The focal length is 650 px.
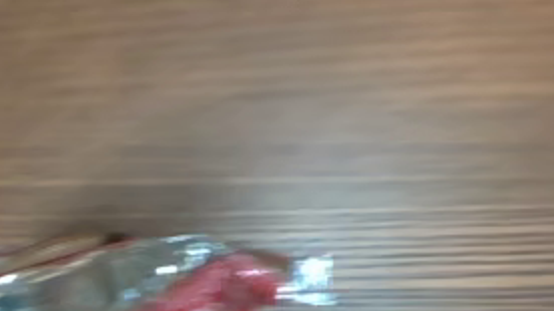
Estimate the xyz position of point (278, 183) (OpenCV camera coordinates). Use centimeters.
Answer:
(0.0, 1.2, 27.8)

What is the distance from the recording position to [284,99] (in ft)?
0.938

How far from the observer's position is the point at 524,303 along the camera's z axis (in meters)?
0.277

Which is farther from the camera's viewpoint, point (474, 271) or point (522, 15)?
point (522, 15)

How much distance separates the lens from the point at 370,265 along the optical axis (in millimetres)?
274

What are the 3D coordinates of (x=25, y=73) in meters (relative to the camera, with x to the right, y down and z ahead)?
(-0.109, -0.036, 0.277)

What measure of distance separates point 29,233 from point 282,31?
138 millimetres

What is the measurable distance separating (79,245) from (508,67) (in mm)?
204

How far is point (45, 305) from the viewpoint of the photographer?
0.258 m

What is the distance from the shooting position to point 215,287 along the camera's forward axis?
26.6 centimetres

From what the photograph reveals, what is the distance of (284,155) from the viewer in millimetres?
281

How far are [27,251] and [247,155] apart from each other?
9.8 cm

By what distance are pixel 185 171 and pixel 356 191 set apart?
73 mm

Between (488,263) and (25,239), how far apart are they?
0.192 metres

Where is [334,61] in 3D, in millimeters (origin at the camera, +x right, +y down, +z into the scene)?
(25, -42, 292)

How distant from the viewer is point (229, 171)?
0.277 m

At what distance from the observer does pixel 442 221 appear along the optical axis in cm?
28.1

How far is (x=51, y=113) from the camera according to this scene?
275mm

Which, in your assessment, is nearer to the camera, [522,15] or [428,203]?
[428,203]

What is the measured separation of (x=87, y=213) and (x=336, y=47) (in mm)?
130
